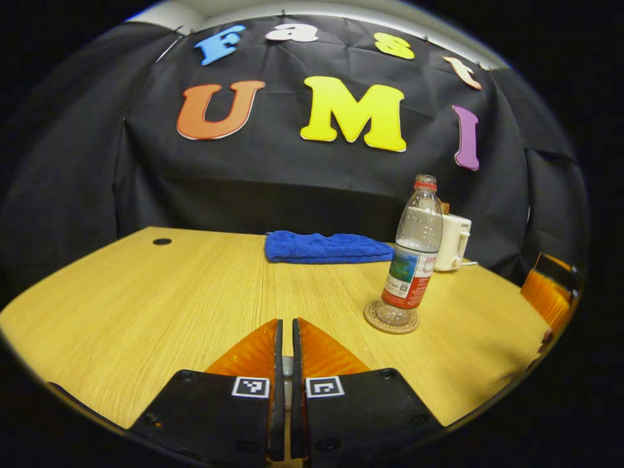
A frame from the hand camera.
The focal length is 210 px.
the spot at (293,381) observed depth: 71 millimetres
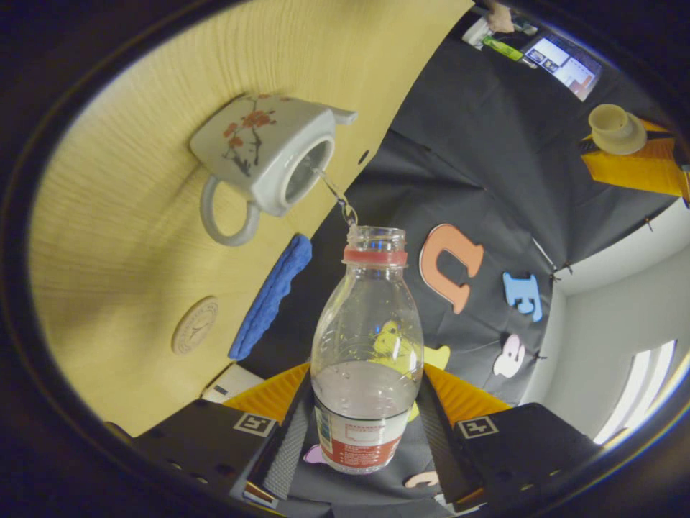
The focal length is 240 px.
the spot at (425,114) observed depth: 788 millimetres
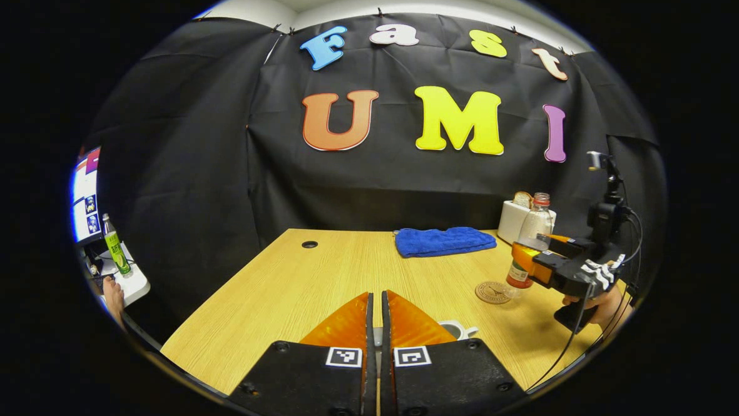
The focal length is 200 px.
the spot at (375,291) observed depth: 382 millimetres
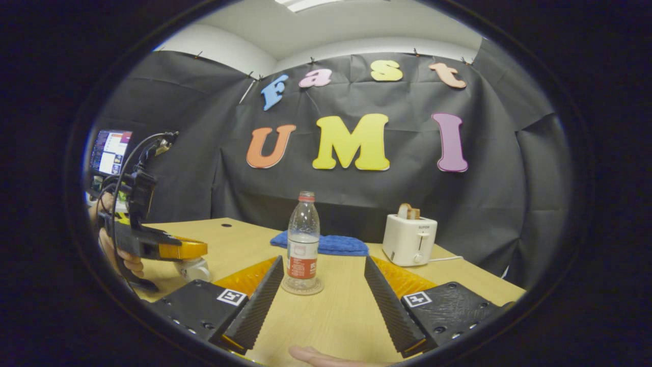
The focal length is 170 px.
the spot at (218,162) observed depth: 1123 millimetres
